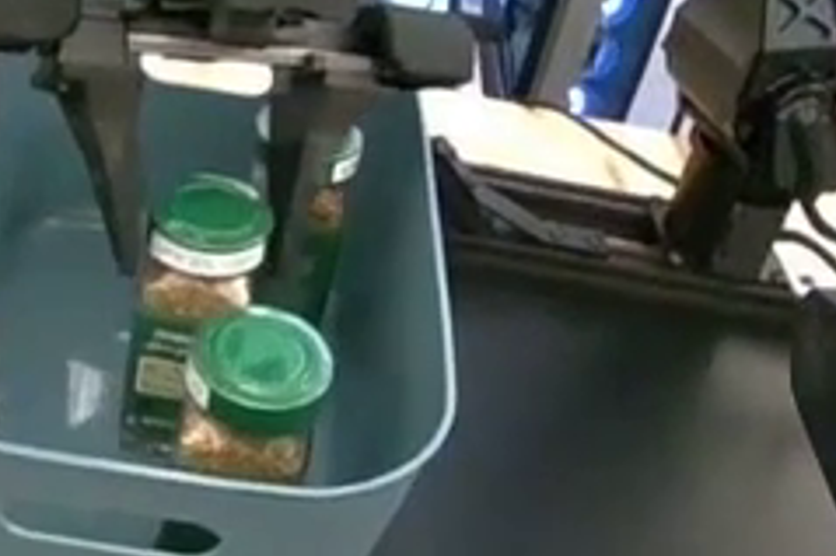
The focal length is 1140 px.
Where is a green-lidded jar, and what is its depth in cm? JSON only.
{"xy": [257, 386], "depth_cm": 34.1}
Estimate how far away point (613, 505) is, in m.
0.474
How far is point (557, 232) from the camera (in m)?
0.599
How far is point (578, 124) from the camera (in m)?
0.721
